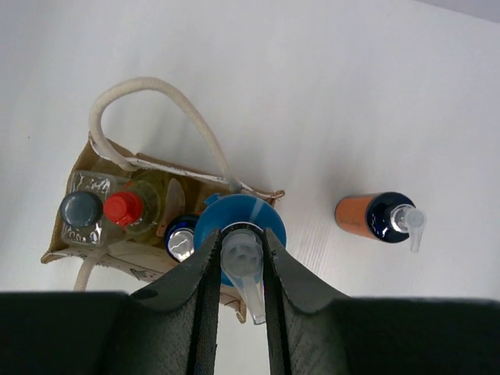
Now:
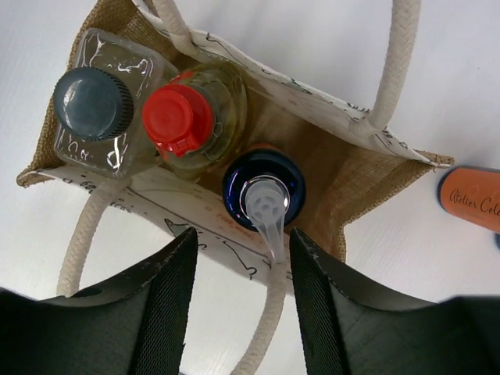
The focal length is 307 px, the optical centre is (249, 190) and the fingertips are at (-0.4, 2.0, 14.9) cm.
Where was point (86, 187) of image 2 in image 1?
[81, 257]
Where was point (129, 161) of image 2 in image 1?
[104, 236]
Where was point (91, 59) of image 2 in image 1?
[77, 186]
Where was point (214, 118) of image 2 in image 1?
[143, 203]
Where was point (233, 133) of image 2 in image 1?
[160, 208]
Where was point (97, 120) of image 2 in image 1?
[83, 217]
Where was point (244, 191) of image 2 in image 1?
[169, 240]
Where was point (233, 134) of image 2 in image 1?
[161, 209]
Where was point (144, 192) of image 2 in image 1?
[119, 256]
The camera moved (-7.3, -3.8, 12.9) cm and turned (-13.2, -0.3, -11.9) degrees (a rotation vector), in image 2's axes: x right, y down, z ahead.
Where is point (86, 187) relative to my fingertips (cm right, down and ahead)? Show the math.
Match in image 1: (81, 257)
Lens distortion: small
Corrected for the turn = (81, 257) rotated by (13.2, 0.3, 11.9) degrees = (82, 150)
Disparity in y = 150 - 187 = -37 px
Pixels from centre = 150 - 190 = -40 px
Depth = (focal length * move down - pixels from centre * move ahead) / disparity = (307 * (-3.8) - (-40) * 12.9) / (-37) = (-1166.6 - (-516)) / (-37) = -650.6 / (-37) = 17.6 cm
Right of the camera = (x - centre x) * depth / focal length = (86 - 249) * 17.6 / 307 = -9.3 cm
Down from the camera = (y - centre y) * depth / focal length = (187 - 190) * 17.6 / 307 = -0.2 cm
From the fingertips = (right, down, depth) - fingertips = (-9.3, -0.2, 17.6) - (-0.4, 2.0, 14.9) = (-8.9, -2.2, 2.7) cm
Would the fingertips close on that exact spot? no
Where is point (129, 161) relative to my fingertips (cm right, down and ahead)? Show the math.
Match in image 1: (104, 236)
Lens distortion: small
Corrected for the turn = (104, 236) rotated by (13.2, 0.3, 11.9) degrees = (106, 135)
Disparity in y = 135 - 161 = -26 px
Pixels from centre = 135 - 190 = -55 px
Depth = (focal length * move down - pixels from centre * move ahead) / disparity = (307 * (-3.8) - (-55) * 12.9) / (-26) = (-1166.6 - (-709.5)) / (-26) = -457.1 / (-26) = 17.6 cm
Right of the camera = (x - centre x) * depth / focal length = (129 - 249) * 17.6 / 307 = -6.9 cm
Down from the camera = (y - centre y) * depth / focal length = (161 - 190) * 17.6 / 307 = -1.7 cm
From the fingertips = (right, down, depth) - fingertips = (-6.9, -1.7, 17.6) - (-0.4, 2.0, 14.9) = (-6.5, -3.7, 2.7) cm
Would the fingertips close on that exact spot? no
